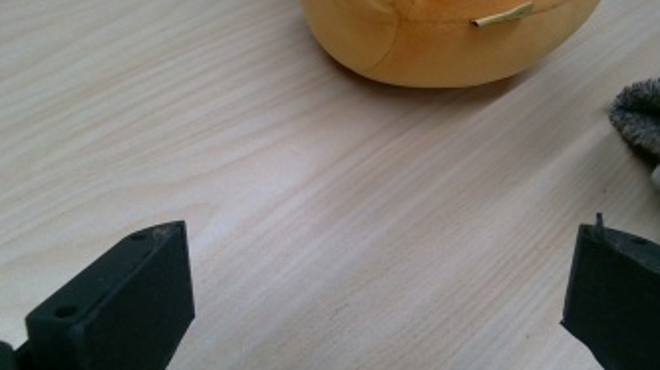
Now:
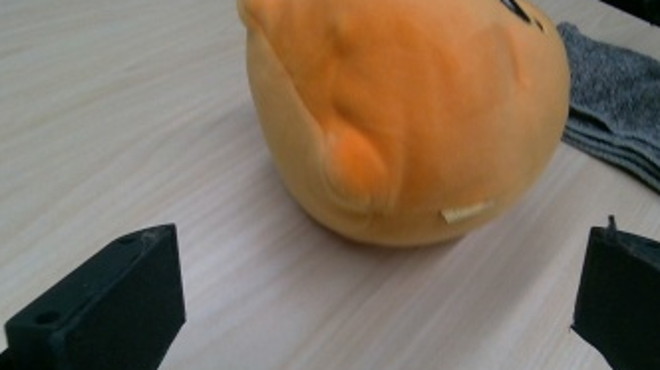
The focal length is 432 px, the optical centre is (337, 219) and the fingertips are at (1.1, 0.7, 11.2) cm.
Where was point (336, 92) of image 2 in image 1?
out of view
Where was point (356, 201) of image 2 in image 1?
out of view
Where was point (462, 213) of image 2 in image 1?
[496, 16]
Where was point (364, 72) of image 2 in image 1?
out of view
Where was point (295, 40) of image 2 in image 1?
out of view
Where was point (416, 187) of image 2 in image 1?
out of view
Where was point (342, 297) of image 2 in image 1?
[362, 139]
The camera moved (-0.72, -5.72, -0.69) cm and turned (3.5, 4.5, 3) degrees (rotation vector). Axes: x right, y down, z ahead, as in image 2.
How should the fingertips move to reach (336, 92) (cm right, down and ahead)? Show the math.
Same point in image 1: out of view, so can't triangulate
Depth ≈ 14.4 cm
Right of the camera = (x - centre x) · depth / focal length = (336 - 337) · 14.4 / 432 = 0.0 cm
Down from the camera = (y - centre y) · depth / focal length = (92 - 219) · 14.4 / 432 = -4.2 cm
From the fingertips = (right, down, depth) - fingertips = (0.0, -4.2, 14.4) - (1.1, 0.7, 11.2) = (-1.1, -4.9, 3.2) cm
Is that point where the fingertips would close? no
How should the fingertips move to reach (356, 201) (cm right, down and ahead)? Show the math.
Same point in image 1: out of view, so can't triangulate
Depth ≈ 14.8 cm
Right of the camera = (x - centre x) · depth / focal length = (356 - 337) · 14.8 / 432 = 0.7 cm
Down from the camera = (y - centre y) · depth / focal length = (201 - 219) · 14.8 / 432 = -0.6 cm
From the fingertips = (right, down, depth) - fingertips = (0.7, -0.6, 14.8) - (1.1, 0.7, 11.2) = (-0.4, -1.3, 3.6) cm
Is that point where the fingertips would close? no
